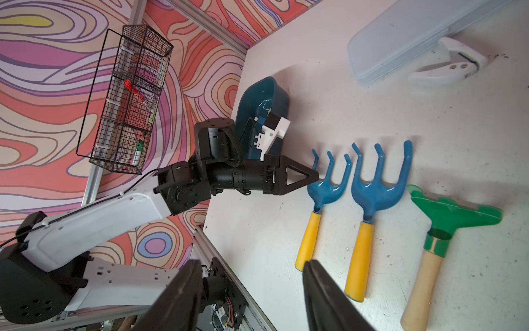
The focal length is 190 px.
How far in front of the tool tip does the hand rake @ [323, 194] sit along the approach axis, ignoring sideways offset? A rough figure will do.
Looks like 23 centimetres.
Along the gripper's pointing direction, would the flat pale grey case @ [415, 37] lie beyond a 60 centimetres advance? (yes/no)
No
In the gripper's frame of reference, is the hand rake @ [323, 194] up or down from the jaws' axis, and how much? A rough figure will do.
Move the gripper 11 centimetres down.
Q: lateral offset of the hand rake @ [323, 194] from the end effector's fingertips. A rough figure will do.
Just about 13 centimetres to the right.
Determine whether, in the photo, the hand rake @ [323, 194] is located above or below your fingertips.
In the photo, the hand rake @ [323, 194] is above the fingertips.
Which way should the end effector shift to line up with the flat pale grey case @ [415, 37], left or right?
Pretty sure it's right.
